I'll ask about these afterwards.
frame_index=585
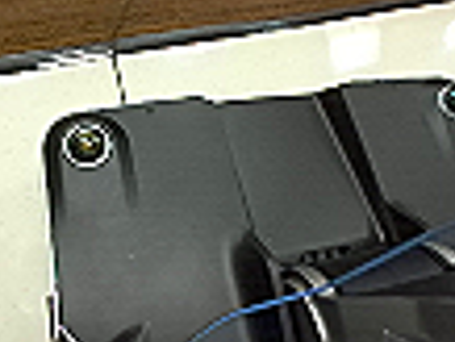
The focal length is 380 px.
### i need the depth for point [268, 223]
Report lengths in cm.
That's 48cm.

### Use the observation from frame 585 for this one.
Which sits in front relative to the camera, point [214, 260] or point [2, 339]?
Looks like point [214, 260].

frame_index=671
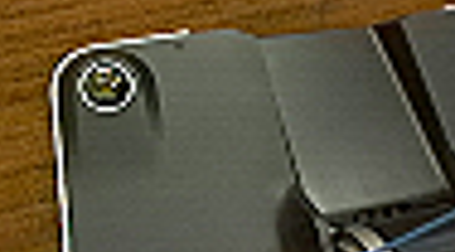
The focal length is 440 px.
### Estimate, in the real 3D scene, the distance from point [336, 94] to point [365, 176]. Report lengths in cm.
I get 11cm.

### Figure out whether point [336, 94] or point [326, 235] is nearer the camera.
Point [326, 235], it seems.

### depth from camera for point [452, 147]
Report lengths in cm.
I'd estimate 49cm.

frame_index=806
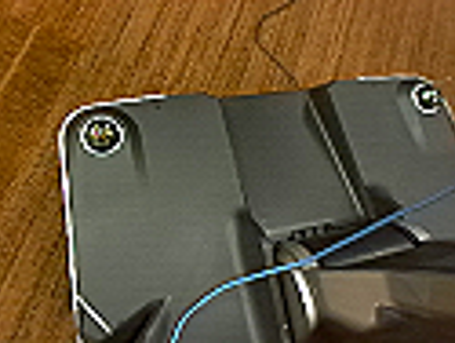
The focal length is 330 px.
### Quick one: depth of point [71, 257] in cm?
38cm.

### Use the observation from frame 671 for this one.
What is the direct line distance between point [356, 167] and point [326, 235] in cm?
Approximately 14cm.

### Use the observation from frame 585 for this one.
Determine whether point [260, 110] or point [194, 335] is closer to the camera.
Point [194, 335] is closer to the camera.

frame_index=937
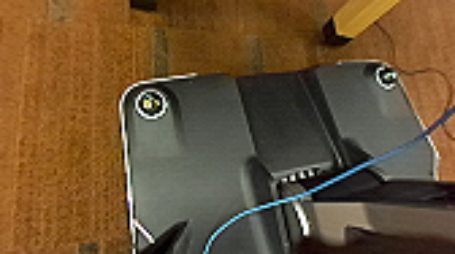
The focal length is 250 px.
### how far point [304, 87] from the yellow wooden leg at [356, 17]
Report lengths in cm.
My estimate is 43cm.

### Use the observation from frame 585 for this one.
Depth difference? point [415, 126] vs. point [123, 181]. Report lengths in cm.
About 14cm further away.

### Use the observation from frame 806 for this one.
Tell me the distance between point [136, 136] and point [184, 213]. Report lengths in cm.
roughly 12cm

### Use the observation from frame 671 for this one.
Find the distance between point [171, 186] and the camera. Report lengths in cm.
Close to 43cm.

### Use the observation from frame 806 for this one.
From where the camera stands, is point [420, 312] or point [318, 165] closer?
It looks like point [420, 312] is nearer.

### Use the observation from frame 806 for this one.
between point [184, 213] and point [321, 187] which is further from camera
The more distant is point [321, 187].

